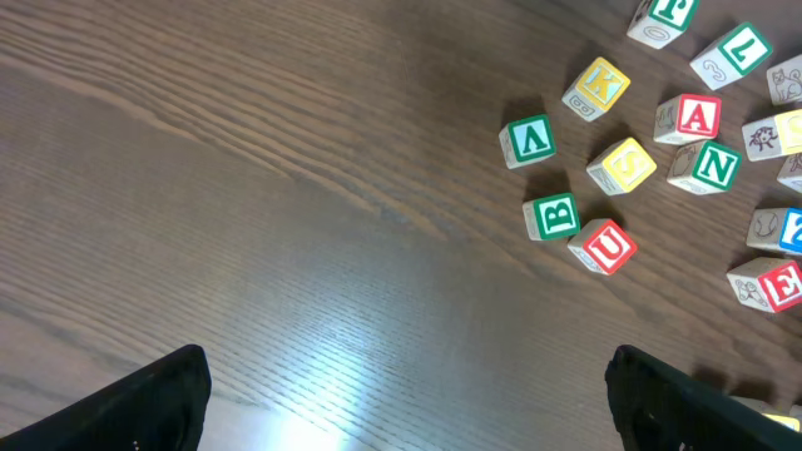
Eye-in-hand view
the red-bordered cube at x=603, y=246 width estimate: 37 mm
true distance the red-bordered cube at x=603, y=246 to the wooden block at x=599, y=87: 116 mm
the wooden block at x=599, y=87 distance from lens: 296 mm
the red-bordered cube at x=603, y=246 camera depth: 295 mm
